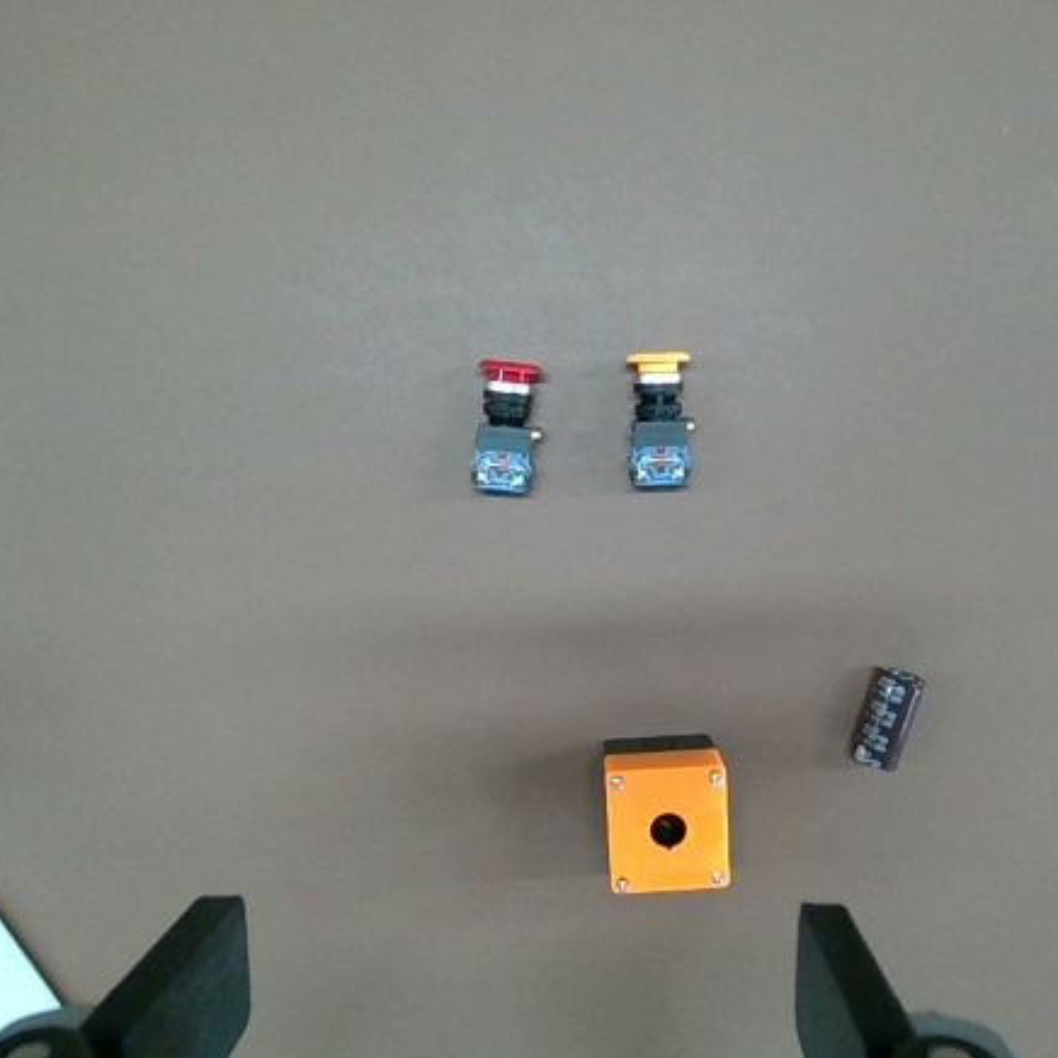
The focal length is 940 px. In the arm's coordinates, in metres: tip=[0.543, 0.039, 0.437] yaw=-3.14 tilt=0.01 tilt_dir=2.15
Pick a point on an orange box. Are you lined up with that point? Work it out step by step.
Orange box: at (666, 782)
Going straight down, the gripper lands at: (567, 597)
Offset right in the image: about 0.057 m
Offset up in the image: about -0.104 m
Image right, in the arm's axes = (cos(yaw), sin(yaw)) = (cos(-3.14), sin(-3.14)) = (-1.000, -0.002)
Image up, in the arm's axes = (-sin(yaw), cos(yaw)) = (0.002, -1.000)
Move = offset right * image right + offset up * image up = 0.057 * (-1.000, -0.002) + (-0.104) * (0.002, -1.000) = (-0.057, 0.104) m
Goal = tip + move = (0.543, 0.039) + (-0.057, 0.104) = (0.486, 0.143) m
Distance to move = sqrt((-0.057)^2 + 0.104^2) = 0.119 m
Lined up (within 0.02 m)? 0.119 >= 0.02, so no
